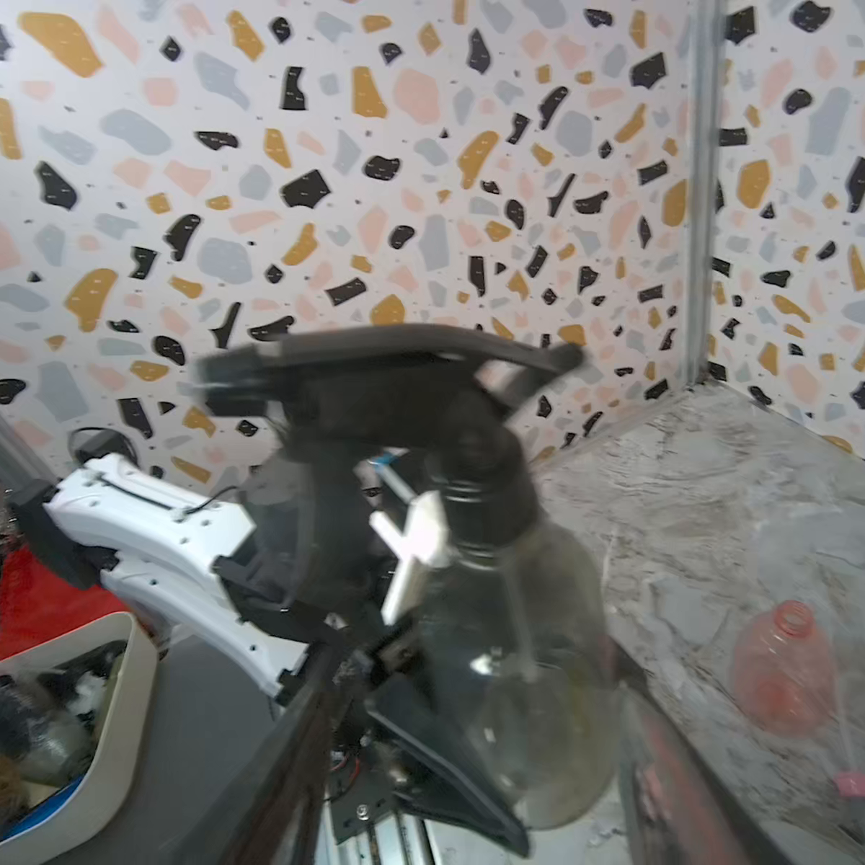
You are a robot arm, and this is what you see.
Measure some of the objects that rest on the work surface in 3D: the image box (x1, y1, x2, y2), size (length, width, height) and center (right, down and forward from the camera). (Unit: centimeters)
- red transparent bottle: [732, 600, 835, 737], [8.5, 3.7, 12.9], [32.6, 20.8, 42.5] cm

